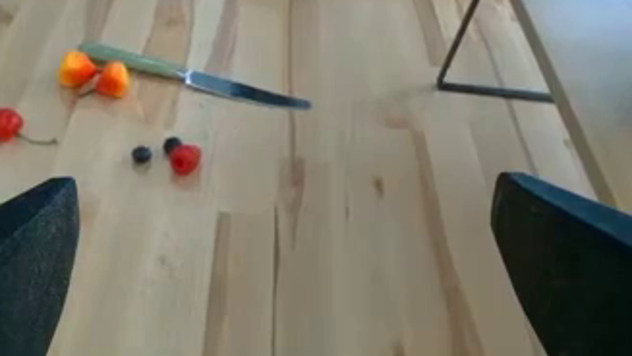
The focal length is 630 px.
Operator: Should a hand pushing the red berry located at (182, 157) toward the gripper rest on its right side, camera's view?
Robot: No.
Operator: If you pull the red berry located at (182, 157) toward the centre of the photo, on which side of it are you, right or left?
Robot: Right.
